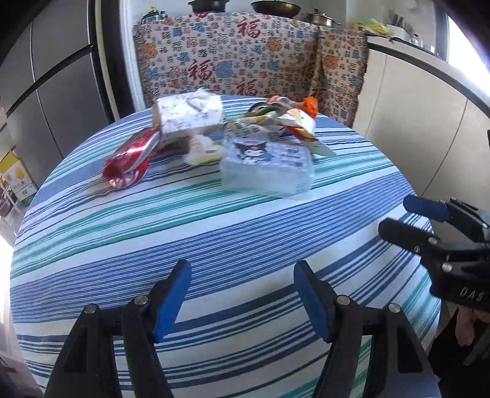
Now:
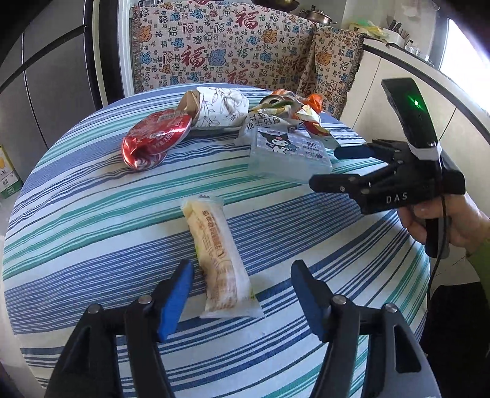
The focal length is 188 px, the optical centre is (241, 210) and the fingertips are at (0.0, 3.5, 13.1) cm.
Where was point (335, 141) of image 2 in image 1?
[325, 147]
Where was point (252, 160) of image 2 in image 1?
[223, 175]
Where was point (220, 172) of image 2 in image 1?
[194, 188]
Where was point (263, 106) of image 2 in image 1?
[246, 115]
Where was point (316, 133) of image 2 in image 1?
[303, 139]
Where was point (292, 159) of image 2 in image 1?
[263, 169]
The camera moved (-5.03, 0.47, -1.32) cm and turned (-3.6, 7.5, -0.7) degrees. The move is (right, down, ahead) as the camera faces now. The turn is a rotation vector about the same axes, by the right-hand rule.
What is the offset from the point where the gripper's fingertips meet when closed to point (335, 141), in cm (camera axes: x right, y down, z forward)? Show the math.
Same point in image 1: (325, 147)
Lens distortion: too large to triangulate
Estimated depth ≈ 20.8 cm
Right of the camera ≈ 12.1 cm
Down from the camera ≈ -8.9 cm
Offset = (right, down, depth) - fingertips = (12.1, -8.9, 20.8) - (0.0, 3.5, 13.1) = (12.1, -12.4, 7.7) cm
Would closing now pinch that exact spot? no
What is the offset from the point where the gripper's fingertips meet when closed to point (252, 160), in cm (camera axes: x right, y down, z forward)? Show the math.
Same point in image 1: (223, 175)
Lens distortion: small
Without the rotation = (223, 175) rotated by (3.6, -7.5, 0.7) degrees = (198, 161)
Parallax in x = 198 - 252 = -54 px
Pixels from centre = 198 - 241 = -43 px
Depth = (focal length × move right - pixels from centre × move ahead) / parallax = (188 × (-5.03) - (-43) × (-1.32)) / (-54) = (-945.64 - 56.76) / (-54) = -1002.4 / (-54) = 18.6 cm
Right of the camera = (x - centre x) × depth / focal length = (252 - 241) × 18.6 / 188 = 1.1 cm
Down from the camera = (y - centre y) × depth / focal length = (160 - 210) × 18.6 / 188 = -4.9 cm
Offset = (right, down, depth) - fingertips = (1.1, -4.9, 18.6) - (0.0, 3.5, 13.1) = (1.1, -8.4, 5.5) cm
Would closing now pinch that exact spot? no
